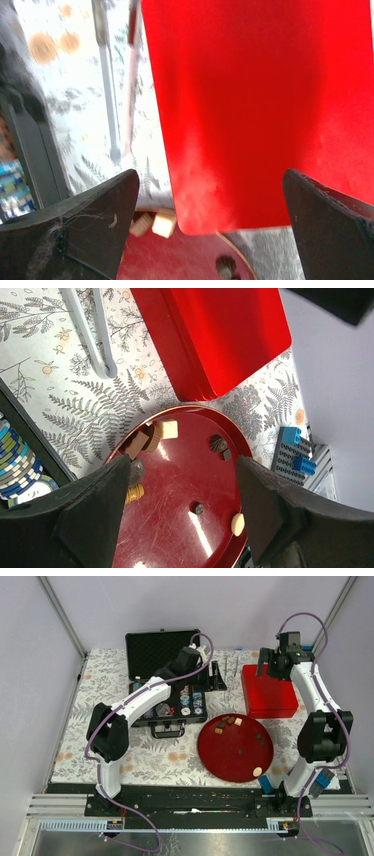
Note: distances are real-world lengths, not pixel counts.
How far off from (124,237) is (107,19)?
0.284 metres

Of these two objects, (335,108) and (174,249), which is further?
(174,249)

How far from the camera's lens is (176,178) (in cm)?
25.9

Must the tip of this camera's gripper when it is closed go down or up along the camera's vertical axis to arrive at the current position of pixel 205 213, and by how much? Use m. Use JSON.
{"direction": "down", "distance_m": 0.055}

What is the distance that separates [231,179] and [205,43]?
0.131 m

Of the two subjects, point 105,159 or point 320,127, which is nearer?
point 320,127

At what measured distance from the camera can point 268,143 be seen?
23.2 cm

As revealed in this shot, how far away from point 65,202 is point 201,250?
28.8 centimetres

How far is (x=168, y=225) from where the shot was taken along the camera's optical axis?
13.19 inches

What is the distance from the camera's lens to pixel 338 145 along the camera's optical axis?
0.216 metres

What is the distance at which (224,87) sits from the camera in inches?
9.22

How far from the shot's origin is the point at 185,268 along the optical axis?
1.174ft

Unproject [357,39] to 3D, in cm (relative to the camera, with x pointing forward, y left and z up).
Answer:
(20.1, -14.5, 8.6)

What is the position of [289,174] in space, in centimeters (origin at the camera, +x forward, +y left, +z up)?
(13.3, -5.6, -1.9)

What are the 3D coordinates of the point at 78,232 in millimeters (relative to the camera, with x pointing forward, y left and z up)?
(87, 36, -31)

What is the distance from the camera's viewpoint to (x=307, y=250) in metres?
0.105

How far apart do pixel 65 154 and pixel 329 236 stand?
0.362 metres

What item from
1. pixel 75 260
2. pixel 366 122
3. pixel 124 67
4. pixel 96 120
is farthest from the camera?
pixel 96 120

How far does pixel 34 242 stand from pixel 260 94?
0.669ft

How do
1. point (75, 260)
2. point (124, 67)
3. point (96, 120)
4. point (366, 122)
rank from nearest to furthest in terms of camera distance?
point (75, 260) → point (366, 122) → point (124, 67) → point (96, 120)

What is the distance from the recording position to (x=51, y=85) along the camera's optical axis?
35.7 centimetres

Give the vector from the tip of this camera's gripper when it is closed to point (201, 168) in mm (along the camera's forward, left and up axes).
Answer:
(103, -1, -9)

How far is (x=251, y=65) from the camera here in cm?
22.5

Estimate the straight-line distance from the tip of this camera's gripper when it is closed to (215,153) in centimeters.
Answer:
9.9

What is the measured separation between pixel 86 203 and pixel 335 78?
0.216m

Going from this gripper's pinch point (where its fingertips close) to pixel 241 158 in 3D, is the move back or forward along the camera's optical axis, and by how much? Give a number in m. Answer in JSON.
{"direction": "forward", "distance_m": 0.092}

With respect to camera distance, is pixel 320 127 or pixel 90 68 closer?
pixel 320 127
